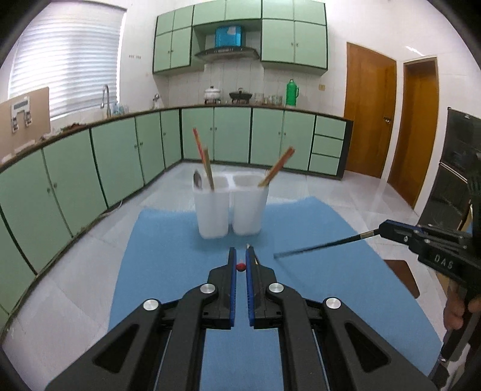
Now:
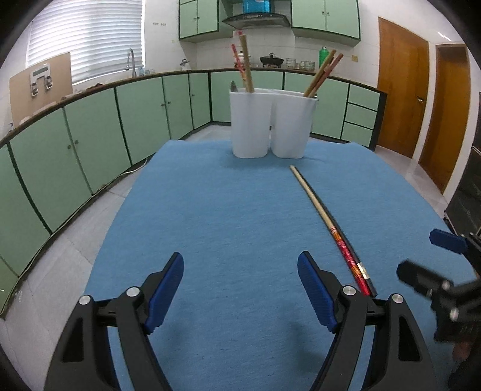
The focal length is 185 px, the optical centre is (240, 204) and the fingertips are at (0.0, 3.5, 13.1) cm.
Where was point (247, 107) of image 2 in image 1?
[210, 202]
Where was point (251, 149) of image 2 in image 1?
[214, 232]
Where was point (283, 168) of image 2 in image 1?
[242, 247]
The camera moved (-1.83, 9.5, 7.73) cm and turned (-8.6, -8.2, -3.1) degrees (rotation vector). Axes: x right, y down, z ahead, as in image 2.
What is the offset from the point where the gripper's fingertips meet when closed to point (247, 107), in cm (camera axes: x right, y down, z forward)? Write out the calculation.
Same point in image 1: (210, 202)
Lens distortion: too large to triangulate
Depth by eye: about 26.0 cm
Right of the camera: about 1.1 cm
Down from the camera: about -15.2 cm
Offset = (right, down, depth) - fingertips = (1.1, -15.2, 26.0) - (0.0, 3.5, 13.1) = (1.1, -18.7, 12.9) cm
If I closed now, would that point be between the fingertips? no
